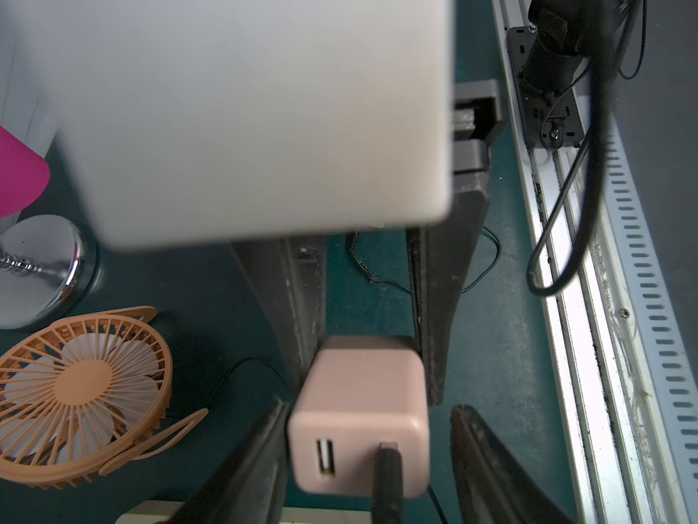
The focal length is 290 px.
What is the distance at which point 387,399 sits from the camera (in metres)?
0.085

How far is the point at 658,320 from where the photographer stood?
284 millimetres

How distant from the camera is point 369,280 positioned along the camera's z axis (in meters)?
0.349

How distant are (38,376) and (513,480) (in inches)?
14.23

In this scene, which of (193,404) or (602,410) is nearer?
(602,410)

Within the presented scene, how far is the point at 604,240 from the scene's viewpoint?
31.5cm

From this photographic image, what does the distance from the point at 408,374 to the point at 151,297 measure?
39.6 cm

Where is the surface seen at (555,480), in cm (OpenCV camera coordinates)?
(19.7, 19.3, 26.7)

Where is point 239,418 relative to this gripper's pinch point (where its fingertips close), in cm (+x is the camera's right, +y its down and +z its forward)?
(-12.4, 10.9, 23.5)

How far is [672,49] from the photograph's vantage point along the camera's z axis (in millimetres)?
368

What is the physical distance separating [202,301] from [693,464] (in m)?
0.530

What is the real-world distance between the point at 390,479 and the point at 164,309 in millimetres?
388

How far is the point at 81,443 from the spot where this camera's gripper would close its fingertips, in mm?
285

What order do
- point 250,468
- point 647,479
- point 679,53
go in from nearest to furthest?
point 250,468 < point 647,479 < point 679,53

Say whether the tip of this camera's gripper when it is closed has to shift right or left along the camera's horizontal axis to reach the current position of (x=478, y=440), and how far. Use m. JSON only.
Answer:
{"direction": "right", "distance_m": 0.024}

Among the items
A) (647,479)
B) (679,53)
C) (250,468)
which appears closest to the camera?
(250,468)

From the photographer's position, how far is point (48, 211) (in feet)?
1.487

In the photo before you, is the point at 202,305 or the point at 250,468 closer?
the point at 250,468

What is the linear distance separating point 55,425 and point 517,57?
627 millimetres

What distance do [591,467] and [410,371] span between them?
1.012 ft

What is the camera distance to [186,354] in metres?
0.361

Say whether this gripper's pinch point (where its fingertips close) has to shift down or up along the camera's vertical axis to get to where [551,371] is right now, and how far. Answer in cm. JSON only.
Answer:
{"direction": "down", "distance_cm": 5.9}

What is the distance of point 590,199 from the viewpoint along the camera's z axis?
0.259 feet

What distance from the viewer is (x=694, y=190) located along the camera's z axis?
31.2 centimetres

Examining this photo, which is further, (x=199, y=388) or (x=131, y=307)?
(x=131, y=307)

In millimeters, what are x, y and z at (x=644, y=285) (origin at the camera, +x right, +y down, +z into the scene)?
(326, 24, 296)

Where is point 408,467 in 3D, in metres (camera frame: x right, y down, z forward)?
(0.017, 0.052, 0.080)
